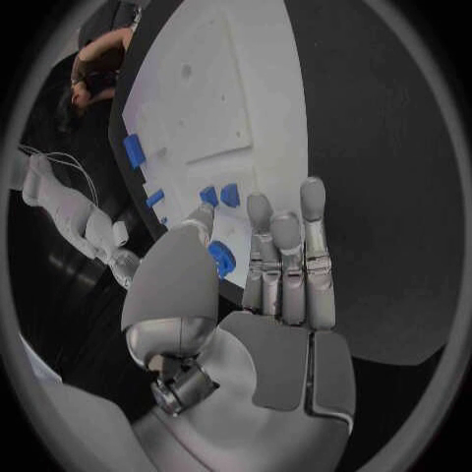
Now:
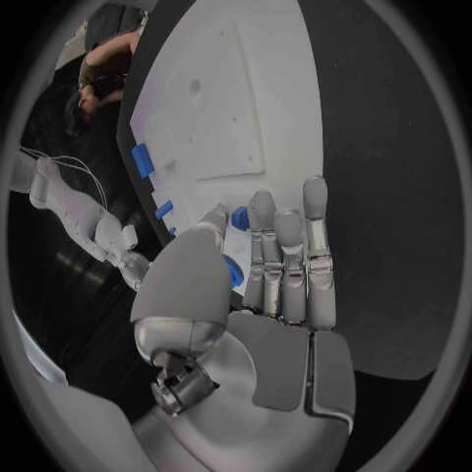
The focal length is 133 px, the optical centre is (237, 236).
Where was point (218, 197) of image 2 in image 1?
[208, 177]
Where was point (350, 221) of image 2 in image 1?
[337, 191]
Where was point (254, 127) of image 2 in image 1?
[241, 104]
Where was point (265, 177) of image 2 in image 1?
[252, 151]
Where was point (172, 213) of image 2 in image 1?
[163, 202]
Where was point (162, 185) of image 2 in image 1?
[153, 173]
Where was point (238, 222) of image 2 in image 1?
[228, 198]
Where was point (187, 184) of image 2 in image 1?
[177, 169]
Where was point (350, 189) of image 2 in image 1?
[335, 158]
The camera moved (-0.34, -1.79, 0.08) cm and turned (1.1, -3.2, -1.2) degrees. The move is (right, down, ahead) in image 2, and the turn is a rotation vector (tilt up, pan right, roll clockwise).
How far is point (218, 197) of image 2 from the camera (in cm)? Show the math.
Match in image 1: (208, 177)
Lens distortion: too large to triangulate
Depth ≈ 16.7 cm
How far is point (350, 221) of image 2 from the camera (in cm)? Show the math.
Match in image 1: (337, 191)
Lens distortion: too large to triangulate
Depth ≈ 9.1 cm
